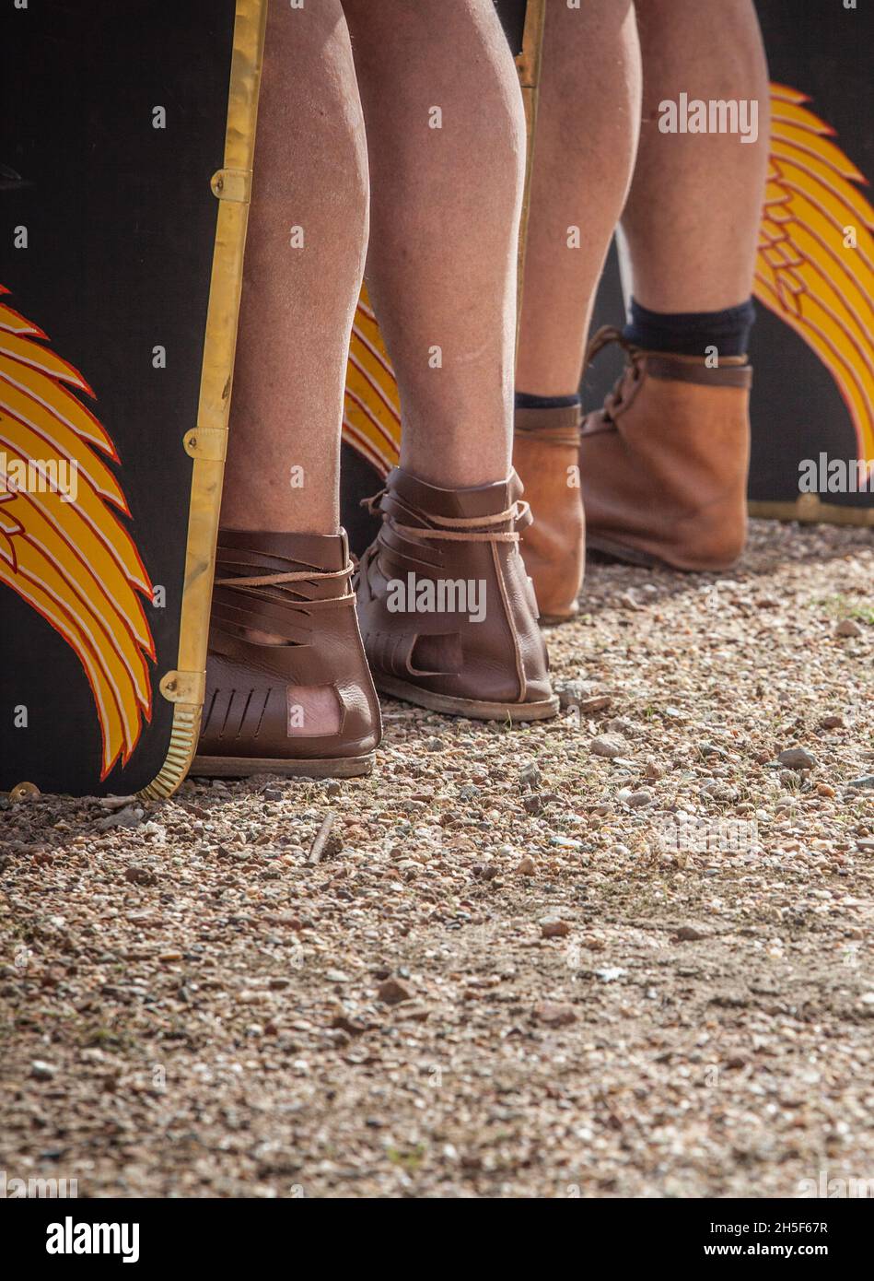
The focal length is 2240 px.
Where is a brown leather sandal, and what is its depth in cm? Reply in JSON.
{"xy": [454, 601], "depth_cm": 144.7}
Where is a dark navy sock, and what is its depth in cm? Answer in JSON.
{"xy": [692, 331], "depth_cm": 185.9}
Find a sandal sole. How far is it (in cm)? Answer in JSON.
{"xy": [466, 703], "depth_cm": 144.8}
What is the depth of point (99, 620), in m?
1.27
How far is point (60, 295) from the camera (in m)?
1.24
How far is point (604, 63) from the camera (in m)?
1.65
